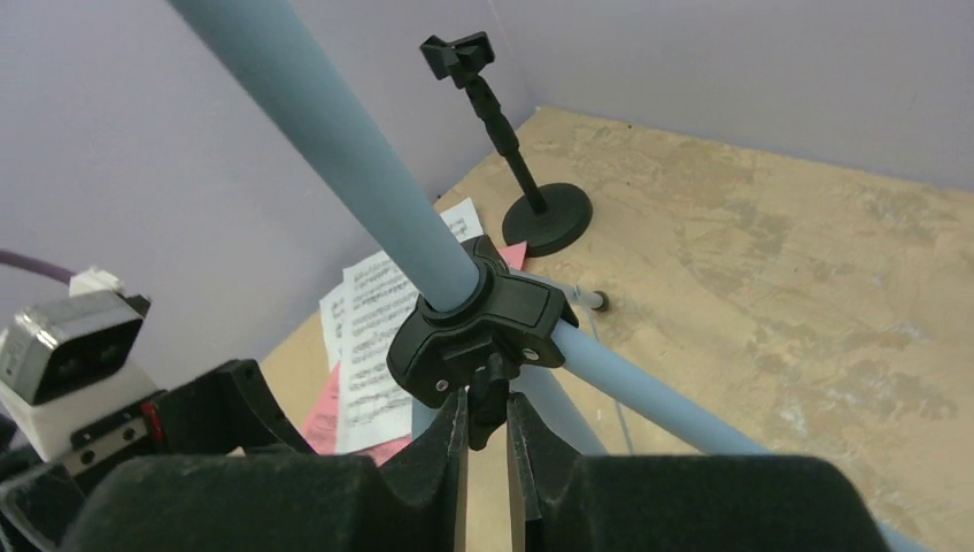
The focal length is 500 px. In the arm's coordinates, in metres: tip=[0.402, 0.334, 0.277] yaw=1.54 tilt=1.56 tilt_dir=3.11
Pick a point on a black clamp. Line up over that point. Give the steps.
Black clamp: at (461, 347)
Going straight down, the gripper lands at: (487, 405)
Gap right in the picture ≈ -0.004 m
Gap up in the picture ≈ 0.016 m
Picture right, in the arm's axes = (cos(yaw), sin(yaw)) = (cos(1.54), sin(1.54)) = (0.031, 1.000)
Picture up, in the arm's axes = (-sin(yaw), cos(yaw)) = (-1.000, 0.031)
Move = gap right * picture right + gap up * picture up = -0.004 * (0.031, 1.000) + 0.016 * (-1.000, 0.031) = (-0.016, -0.004) m
Goal = tip + move = (0.402, 0.334) + (-0.016, -0.004) = (0.386, 0.330) m
Length of the move = sqrt((-0.016)^2 + (-0.004)^2) = 0.016 m
Lined up to begin with (within 0.02 m)? 0.016 < 0.02, so yes
